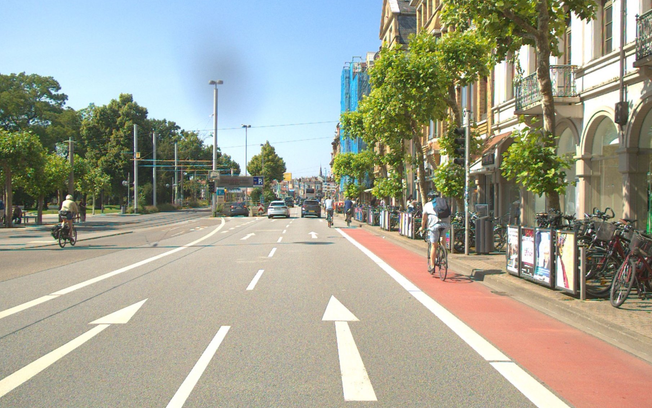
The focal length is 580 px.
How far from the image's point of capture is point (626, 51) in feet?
51.6

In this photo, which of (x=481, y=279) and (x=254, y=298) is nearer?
(x=254, y=298)

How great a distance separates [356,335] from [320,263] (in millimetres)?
7495

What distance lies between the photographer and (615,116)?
16.2m

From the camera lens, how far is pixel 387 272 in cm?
1275

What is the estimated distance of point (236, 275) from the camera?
1210 cm

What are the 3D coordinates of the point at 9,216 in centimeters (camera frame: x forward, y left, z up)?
(3574, 1939, -75)

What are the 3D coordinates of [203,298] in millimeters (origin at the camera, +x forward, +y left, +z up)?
(9194, 1927, -1425)

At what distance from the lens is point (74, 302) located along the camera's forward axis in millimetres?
9170

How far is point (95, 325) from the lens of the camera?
737 centimetres

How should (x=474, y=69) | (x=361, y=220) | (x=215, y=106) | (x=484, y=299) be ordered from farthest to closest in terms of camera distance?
(x=215, y=106) → (x=361, y=220) → (x=474, y=69) → (x=484, y=299)

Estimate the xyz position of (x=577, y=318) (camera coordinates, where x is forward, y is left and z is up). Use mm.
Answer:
(7901, -3412, -1482)

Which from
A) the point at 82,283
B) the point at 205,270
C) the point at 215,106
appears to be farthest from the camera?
the point at 215,106

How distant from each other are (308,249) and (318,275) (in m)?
6.49

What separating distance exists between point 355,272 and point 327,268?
79 cm

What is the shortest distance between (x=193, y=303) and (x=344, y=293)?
2.49 m

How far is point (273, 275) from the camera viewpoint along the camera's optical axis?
39.6ft

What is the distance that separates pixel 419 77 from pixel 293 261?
826 cm

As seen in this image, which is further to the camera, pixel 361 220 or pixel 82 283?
pixel 361 220

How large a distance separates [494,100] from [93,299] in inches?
841

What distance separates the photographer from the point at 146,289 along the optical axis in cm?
1045

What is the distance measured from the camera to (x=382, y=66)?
21.4m
